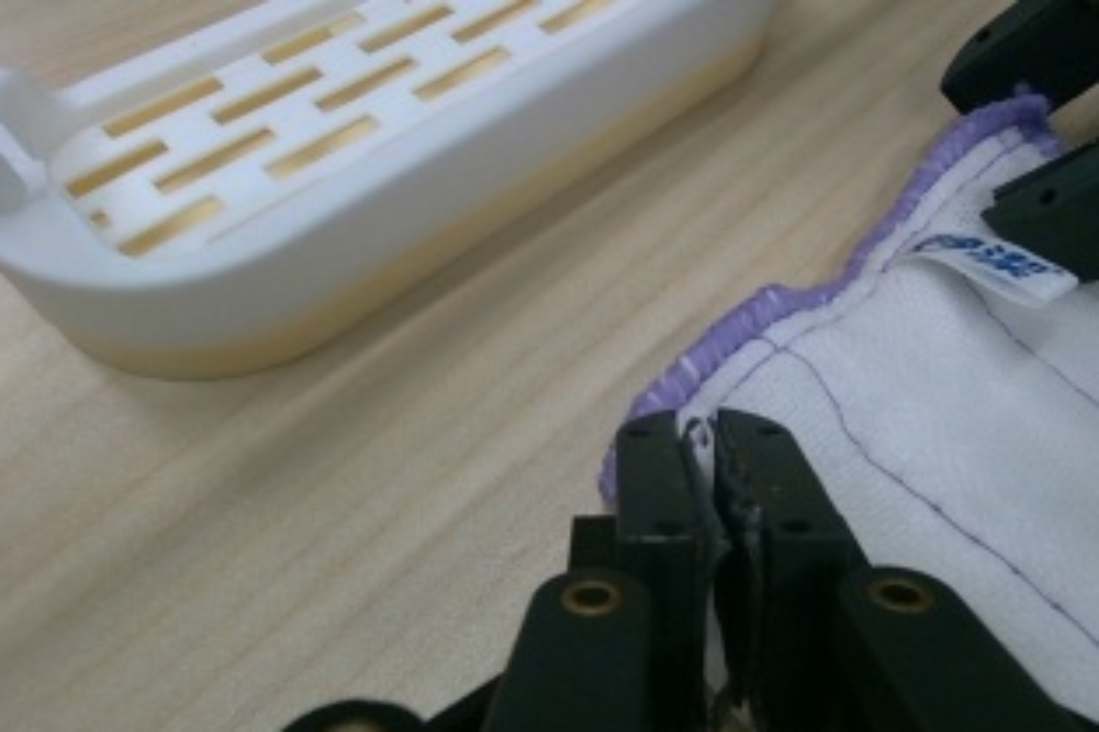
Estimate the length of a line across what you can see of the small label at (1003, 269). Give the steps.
Real size: about 2.2 cm
Edges: (929, 239), (1062, 293)
Size in the image = sqrt((1062 - 929)^2 + (293 - 239)^2) = 144 px
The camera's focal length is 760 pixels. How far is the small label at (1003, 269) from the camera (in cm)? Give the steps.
Depth = focal length * real size / size in the image = 760 * 2.2 / 144 = 11.6 cm
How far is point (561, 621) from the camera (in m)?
0.063
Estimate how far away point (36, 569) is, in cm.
10.9
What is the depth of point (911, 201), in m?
0.136
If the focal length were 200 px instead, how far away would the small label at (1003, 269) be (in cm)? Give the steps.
Depth = focal length * real size / size in the image = 200 * 2.2 / 144 = 3.1 cm
